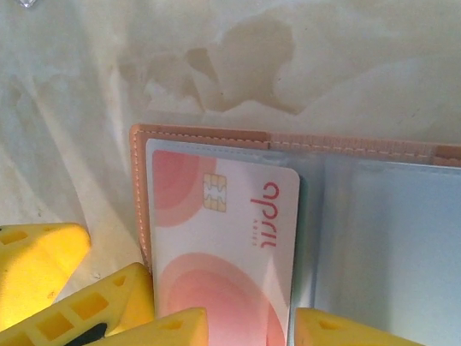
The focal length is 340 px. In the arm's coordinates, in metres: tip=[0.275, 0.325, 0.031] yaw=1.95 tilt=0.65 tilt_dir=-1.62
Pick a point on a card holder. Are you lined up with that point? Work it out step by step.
Card holder: pixel (352, 144)
Where the gripper would land if lowered vertically: (264, 314)
Error right in the image ≈ 0.018 m
Error up in the image ≈ 0.049 m
Image right, in the arm's axes = (cos(yaw), sin(yaw)) = (cos(1.95), sin(1.95)) = (-0.370, 0.929)
Image up, in the arm's axes = (-sin(yaw), cos(yaw)) = (-0.929, -0.370)
Move = error right × image right + error up × image up = 0.018 × (-0.370, 0.929) + 0.049 × (-0.929, -0.370) = (-0.052, -0.001) m
Goal = tip + move = (0.275, 0.325) + (-0.052, -0.001) = (0.223, 0.324) m
Length of the move = √((-0.052)² + (-0.001)²) = 0.052 m
Lined up (within 0.02 m)? 0.052 ≥ 0.02, so no
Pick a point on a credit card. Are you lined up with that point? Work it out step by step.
Credit card: pixel (224, 245)
Where the gripper would land if lowered vertically: (264, 314)
Error right in the image ≈ -0.014 m
Error up in the image ≈ 0.019 m
Image right, in the arm's axes = (cos(yaw), sin(yaw)) = (cos(1.95), sin(1.95)) = (-0.370, 0.929)
Image up, in the arm's axes = (-sin(yaw), cos(yaw)) = (-0.929, -0.370)
Move = error right × image right + error up × image up = -0.014 × (-0.370, 0.929) + 0.019 × (-0.929, -0.370) = (-0.012, -0.020) m
Goal = tip + move = (0.275, 0.325) + (-0.012, -0.020) = (0.263, 0.305) m
Length of the move = √((-0.012)² + (-0.020)²) = 0.023 m
Lined up (within 0.02 m)? 0.023 ≥ 0.02, so no
